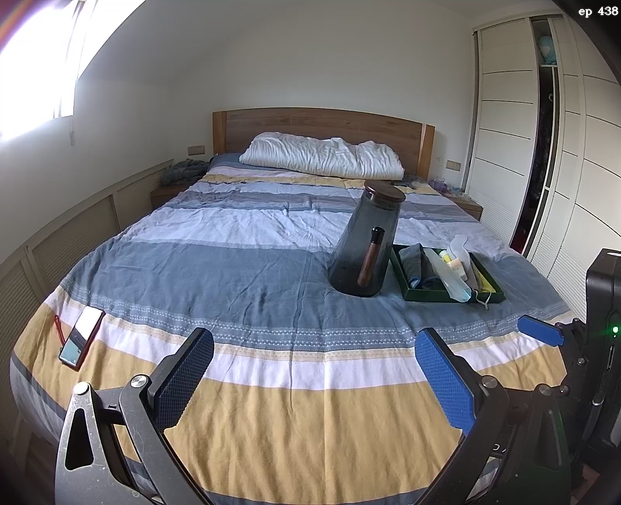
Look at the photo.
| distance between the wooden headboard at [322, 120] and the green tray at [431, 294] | 152.8 centimeters. |
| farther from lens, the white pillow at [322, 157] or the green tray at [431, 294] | The white pillow. |
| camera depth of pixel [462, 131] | 150.9 centimeters. |
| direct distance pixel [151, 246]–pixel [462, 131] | 226.9 centimeters. |
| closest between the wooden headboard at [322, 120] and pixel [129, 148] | Pixel [129, 148]. |
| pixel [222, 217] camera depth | 77.6 centimeters. |
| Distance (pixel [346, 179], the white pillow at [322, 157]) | 19.2 centimeters. |
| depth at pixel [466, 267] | 50.8 centimeters. |
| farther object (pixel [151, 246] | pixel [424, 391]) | Pixel [151, 246]. |
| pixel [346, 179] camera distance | 133.4 centimeters. |
